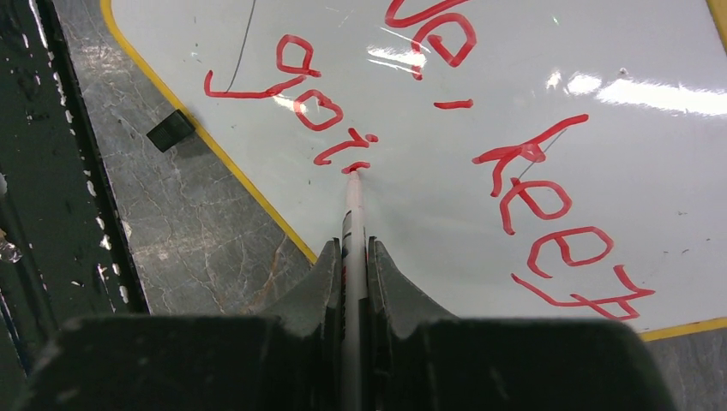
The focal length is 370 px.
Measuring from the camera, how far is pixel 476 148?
16.2 centimetres

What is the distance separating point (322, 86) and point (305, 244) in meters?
0.098

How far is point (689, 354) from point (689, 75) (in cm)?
39.6

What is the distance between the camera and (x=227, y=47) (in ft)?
0.567

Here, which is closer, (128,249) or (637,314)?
(637,314)

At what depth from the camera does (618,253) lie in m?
0.168

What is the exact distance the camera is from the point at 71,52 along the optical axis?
20.2 centimetres

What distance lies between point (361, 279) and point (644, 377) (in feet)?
0.304

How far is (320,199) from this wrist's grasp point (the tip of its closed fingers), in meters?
0.063

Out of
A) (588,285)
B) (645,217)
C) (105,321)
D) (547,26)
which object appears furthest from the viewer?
(588,285)

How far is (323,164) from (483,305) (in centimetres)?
11.9

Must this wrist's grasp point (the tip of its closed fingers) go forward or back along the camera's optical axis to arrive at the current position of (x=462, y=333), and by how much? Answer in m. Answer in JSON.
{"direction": "back", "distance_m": 0.115}

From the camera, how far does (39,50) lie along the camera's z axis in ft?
0.652

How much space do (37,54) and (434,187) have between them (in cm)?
22.3

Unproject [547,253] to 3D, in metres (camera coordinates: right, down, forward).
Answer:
(0.090, 0.023, 0.179)

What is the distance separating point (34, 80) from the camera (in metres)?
0.200

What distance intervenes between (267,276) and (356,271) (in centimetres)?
14.2

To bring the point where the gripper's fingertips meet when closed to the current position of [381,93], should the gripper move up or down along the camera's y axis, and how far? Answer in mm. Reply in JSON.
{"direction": "up", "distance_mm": 66}

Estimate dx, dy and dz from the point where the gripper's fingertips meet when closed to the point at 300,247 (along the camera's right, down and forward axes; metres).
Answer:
(-0.036, 0.008, 0.076)

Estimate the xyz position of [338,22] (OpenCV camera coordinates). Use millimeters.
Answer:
(-10, -76, 152)

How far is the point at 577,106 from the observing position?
14.1 centimetres

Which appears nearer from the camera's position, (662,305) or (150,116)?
(662,305)

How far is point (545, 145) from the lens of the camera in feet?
0.500

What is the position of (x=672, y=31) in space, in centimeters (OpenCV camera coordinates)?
(10.2, -5.7, 12.0)

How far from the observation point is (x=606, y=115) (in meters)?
0.139

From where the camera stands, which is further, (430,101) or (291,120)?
(291,120)

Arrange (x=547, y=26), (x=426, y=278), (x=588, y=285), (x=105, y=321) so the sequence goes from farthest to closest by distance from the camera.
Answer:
(x=426, y=278) → (x=588, y=285) → (x=547, y=26) → (x=105, y=321)
